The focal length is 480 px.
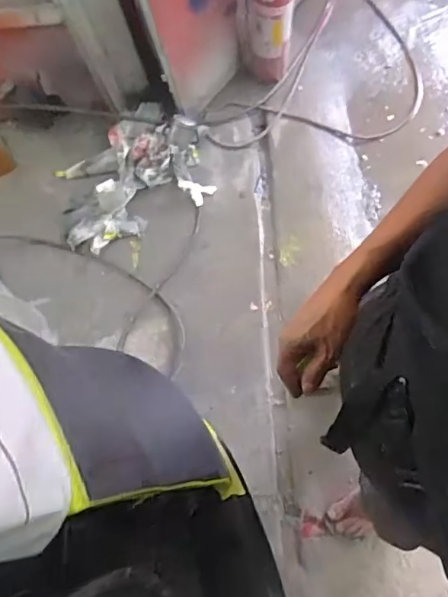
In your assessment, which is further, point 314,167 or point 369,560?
point 314,167

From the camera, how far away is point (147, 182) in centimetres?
152.3

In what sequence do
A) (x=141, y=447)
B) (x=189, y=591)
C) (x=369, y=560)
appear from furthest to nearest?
1. (x=369, y=560)
2. (x=189, y=591)
3. (x=141, y=447)

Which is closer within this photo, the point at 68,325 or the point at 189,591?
the point at 189,591

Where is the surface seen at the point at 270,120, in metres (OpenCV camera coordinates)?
(0.155, -0.603, 1.549)

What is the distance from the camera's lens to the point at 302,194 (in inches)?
59.22

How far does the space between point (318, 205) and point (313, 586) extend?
40.07 inches

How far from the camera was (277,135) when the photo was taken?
4.992 ft

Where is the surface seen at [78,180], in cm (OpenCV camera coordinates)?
(-45.9, -38.4, 155.1)

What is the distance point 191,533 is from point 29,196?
4.087ft

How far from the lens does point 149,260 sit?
1.496 metres

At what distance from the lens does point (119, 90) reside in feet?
4.611

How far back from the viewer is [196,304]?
145.2cm

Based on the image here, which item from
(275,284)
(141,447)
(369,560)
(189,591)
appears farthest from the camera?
(275,284)

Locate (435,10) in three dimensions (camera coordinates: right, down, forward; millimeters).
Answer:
(764, -1047, 1549)

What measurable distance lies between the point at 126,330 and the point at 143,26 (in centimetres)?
83.0

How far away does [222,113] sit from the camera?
61.07 inches

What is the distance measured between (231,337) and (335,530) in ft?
1.806

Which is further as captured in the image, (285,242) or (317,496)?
(285,242)

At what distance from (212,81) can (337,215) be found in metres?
0.585

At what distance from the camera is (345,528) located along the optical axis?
1218 mm

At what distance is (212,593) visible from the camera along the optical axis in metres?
0.588

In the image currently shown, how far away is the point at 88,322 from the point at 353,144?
994mm
